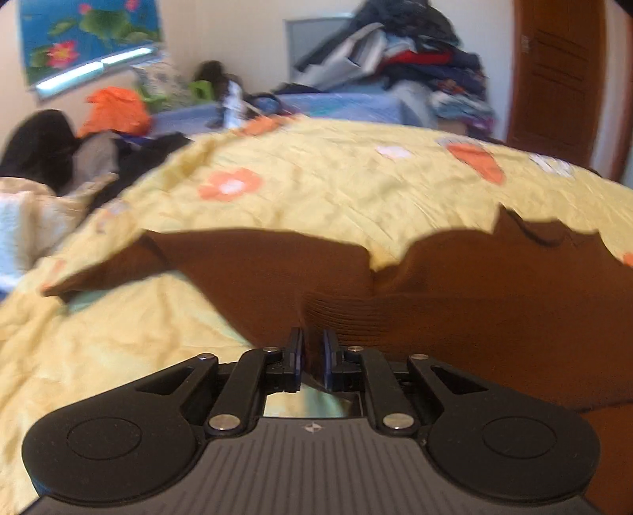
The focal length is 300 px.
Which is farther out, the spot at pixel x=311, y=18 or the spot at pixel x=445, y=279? I think the spot at pixel x=311, y=18.
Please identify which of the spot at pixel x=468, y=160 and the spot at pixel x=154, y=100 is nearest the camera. Looks like the spot at pixel x=468, y=160.
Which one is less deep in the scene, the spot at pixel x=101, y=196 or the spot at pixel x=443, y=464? The spot at pixel x=443, y=464 is closer.
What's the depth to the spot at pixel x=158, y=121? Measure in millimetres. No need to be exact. It's about 1042 millimeters away.
